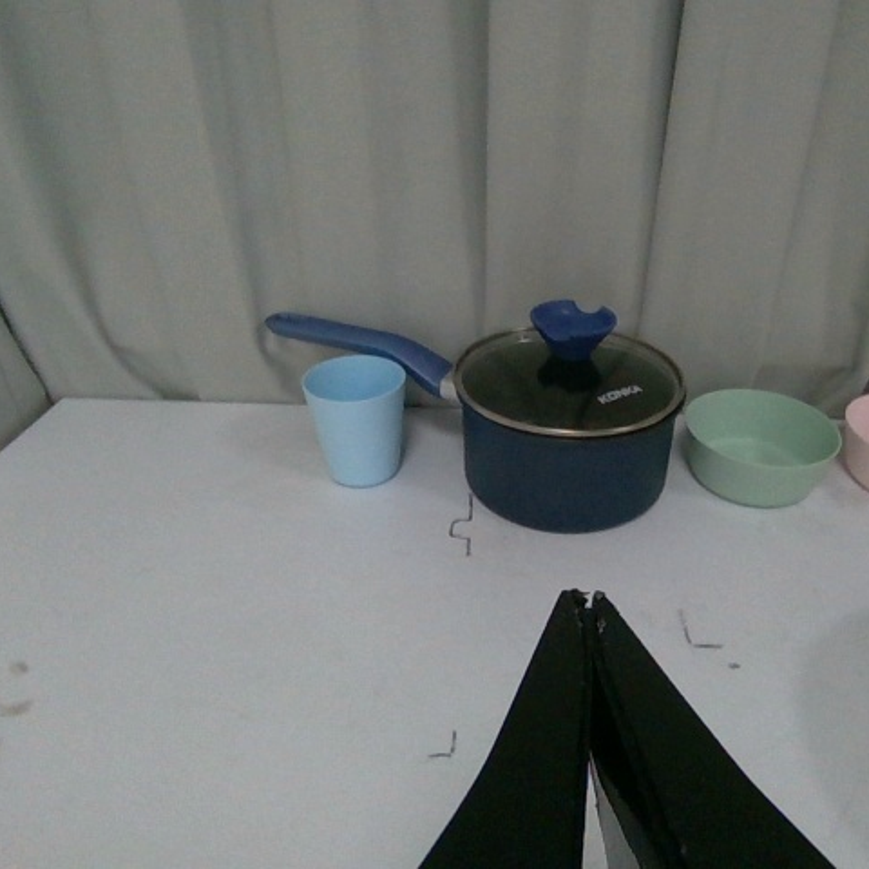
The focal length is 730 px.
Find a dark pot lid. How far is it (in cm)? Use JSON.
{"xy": [625, 388], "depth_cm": 51.4}
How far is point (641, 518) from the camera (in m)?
0.546
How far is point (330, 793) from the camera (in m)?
0.356
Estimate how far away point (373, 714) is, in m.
0.396
